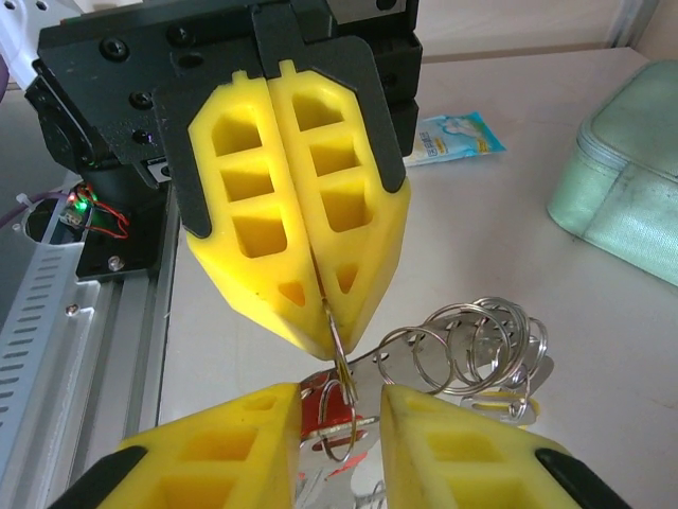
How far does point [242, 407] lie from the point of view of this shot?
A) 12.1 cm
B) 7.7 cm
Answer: B) 7.7 cm
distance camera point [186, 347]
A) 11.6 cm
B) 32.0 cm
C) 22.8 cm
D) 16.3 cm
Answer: B) 32.0 cm
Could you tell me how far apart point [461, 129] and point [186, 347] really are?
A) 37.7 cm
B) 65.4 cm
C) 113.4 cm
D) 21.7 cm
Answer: A) 37.7 cm
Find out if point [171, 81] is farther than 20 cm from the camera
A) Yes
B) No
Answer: B) No
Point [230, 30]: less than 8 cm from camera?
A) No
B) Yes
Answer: A) No
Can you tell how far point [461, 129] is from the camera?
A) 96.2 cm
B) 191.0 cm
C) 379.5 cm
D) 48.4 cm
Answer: D) 48.4 cm
